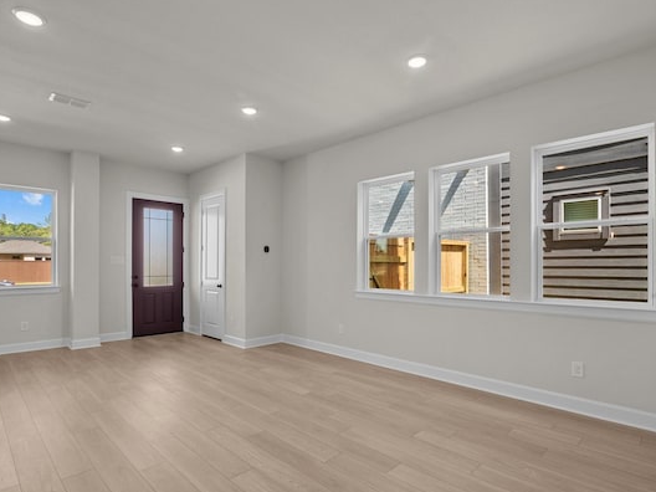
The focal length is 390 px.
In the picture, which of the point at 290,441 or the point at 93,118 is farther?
the point at 93,118

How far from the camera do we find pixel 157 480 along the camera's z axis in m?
2.25

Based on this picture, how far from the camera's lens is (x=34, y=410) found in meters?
3.28

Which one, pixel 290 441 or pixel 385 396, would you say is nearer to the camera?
pixel 290 441

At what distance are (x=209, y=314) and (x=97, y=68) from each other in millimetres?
4237

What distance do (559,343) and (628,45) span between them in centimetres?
242

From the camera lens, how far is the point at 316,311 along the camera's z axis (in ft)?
18.6

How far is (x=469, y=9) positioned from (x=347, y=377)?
3.54 metres

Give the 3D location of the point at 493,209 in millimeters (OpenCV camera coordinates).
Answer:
(1693, -373, 4019)

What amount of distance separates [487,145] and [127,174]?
5549 mm

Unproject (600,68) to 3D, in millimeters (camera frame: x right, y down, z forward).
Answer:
(2248, -1459, 3275)

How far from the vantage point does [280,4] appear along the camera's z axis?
2497 millimetres

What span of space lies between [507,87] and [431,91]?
0.69 metres

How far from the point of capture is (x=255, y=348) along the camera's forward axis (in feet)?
18.7

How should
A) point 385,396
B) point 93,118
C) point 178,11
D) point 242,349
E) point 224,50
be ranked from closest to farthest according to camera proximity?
point 178,11
point 224,50
point 385,396
point 93,118
point 242,349

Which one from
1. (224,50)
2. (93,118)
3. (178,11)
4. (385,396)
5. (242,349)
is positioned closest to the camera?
(178,11)

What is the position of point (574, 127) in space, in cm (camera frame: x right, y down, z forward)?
(212, -102, 341)

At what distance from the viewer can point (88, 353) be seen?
5339 mm

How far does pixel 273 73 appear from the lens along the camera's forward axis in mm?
3433

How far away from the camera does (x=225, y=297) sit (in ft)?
20.3

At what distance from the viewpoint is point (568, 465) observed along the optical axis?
2484mm

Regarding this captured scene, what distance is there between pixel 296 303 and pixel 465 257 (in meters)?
2.76

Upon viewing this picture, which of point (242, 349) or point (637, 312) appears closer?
point (637, 312)
